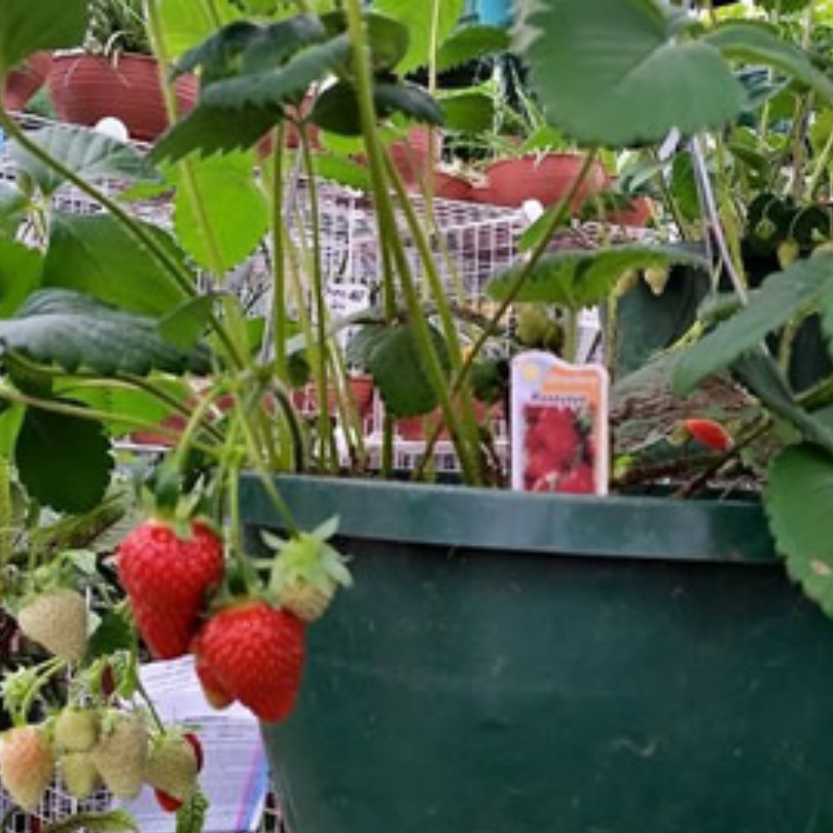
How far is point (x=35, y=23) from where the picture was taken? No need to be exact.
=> 756mm
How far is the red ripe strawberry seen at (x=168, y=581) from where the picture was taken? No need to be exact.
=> 681mm
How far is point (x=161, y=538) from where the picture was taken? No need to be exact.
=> 684mm
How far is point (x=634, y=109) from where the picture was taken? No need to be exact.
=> 675mm
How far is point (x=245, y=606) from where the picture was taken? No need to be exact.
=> 681mm
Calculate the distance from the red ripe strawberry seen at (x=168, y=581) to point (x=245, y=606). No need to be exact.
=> 30mm
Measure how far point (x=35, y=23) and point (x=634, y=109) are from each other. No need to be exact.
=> 255mm
